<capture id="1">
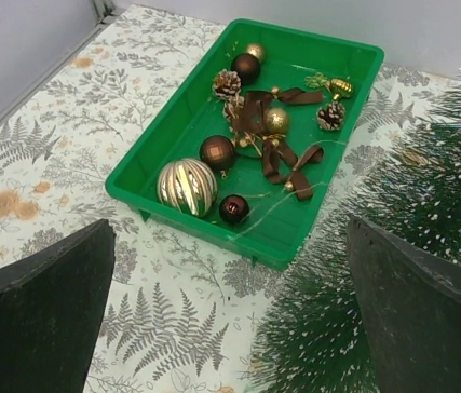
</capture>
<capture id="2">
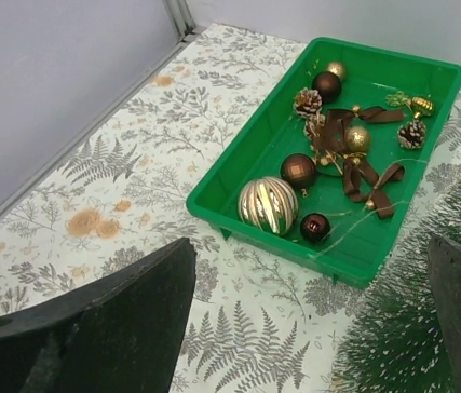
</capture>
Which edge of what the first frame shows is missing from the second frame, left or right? Right.
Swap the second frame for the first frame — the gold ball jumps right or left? Left.
